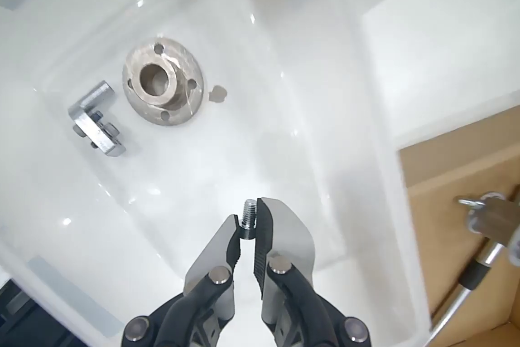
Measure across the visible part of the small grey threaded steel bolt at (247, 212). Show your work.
Real span: about 2.3 cm
Opposite edges: (246, 239), (249, 198)
Span in pixels = sqrt((249 - 246)^2 + (239 - 198)^2) = 41 px
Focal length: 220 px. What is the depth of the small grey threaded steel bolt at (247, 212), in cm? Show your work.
Distance from the camera = focal length * real span / span in pixels = 220 * 2.3 / 41 = 12.3 cm
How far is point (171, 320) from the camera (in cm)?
6.7
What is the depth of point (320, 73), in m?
0.161
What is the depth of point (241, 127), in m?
0.174
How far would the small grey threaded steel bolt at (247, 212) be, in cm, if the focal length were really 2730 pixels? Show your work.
Distance from the camera = focal length * real span / span in pixels = 2730 * 2.3 / 41 = 153.1 cm
